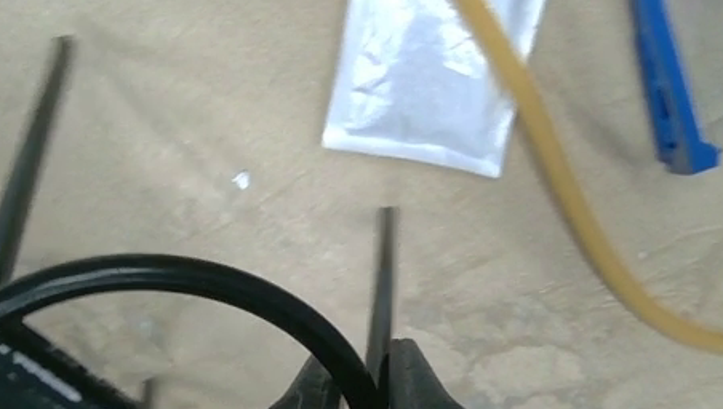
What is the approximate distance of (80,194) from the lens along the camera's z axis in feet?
0.774

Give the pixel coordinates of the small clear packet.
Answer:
(447, 37)

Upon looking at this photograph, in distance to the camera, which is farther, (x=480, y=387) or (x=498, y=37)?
(x=480, y=387)

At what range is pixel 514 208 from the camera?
0.242m

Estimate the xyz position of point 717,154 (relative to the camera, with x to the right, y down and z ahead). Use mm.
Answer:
(102, -14, 199)

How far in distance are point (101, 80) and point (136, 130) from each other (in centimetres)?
1.8

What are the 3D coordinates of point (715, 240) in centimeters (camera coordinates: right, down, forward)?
(12.8, 1.3, 24.7)

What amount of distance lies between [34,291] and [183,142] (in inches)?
5.09

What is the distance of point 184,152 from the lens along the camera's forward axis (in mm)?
232

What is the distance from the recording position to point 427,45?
220 mm

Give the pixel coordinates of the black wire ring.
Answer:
[138, 273]

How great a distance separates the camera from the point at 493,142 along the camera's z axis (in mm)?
231

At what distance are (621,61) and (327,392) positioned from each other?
0.166 meters

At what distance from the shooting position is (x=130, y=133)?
229 mm

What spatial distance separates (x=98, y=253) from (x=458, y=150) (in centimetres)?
12.9

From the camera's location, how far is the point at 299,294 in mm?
250

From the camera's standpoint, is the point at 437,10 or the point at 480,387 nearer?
the point at 437,10

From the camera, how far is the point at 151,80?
22.4 centimetres
